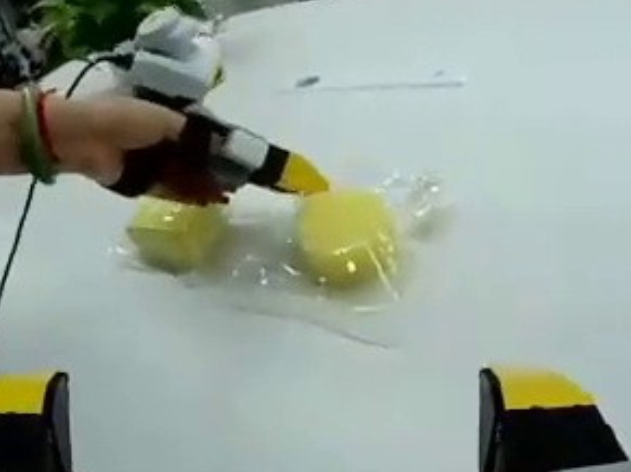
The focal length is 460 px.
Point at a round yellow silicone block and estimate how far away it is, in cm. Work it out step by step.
Location: (348, 243)
Opposite edges: (298, 238), (395, 238)
Size in pixels = 395 - 298 = 97 px
True size ≈ 7.2 cm
Distance = focal length × true size / size in pixels = 460 × 7.2 / 97 = 34.1 cm
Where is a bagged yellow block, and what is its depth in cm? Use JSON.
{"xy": [174, 237], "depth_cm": 40.2}
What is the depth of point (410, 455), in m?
0.209
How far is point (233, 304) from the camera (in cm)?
36.0
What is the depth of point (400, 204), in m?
0.394
